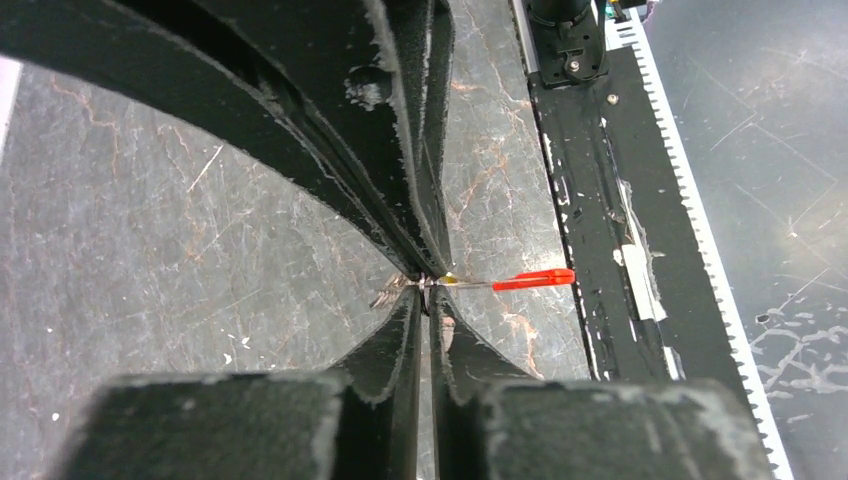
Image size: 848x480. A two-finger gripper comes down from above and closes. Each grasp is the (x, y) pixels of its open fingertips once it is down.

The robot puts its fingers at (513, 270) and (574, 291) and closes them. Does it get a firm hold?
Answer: No

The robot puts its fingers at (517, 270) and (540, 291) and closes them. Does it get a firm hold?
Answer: No

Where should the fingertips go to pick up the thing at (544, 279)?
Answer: [[488, 277], [586, 289]]

